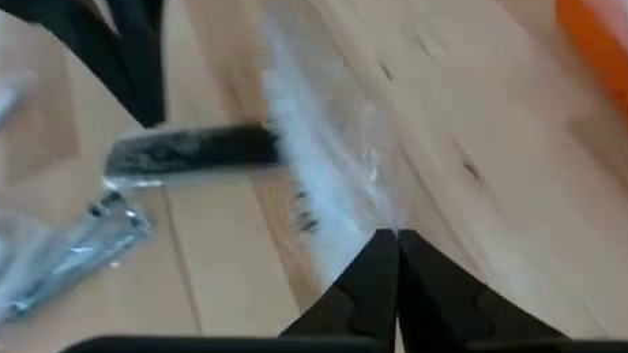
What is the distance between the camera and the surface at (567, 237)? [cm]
roughly 18.2 cm
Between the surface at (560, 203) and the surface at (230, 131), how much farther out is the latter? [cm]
roughly 5.9 cm
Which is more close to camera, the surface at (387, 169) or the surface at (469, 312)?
the surface at (469, 312)
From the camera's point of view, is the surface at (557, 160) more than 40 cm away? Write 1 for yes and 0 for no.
0
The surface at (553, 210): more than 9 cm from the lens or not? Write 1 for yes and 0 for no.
1
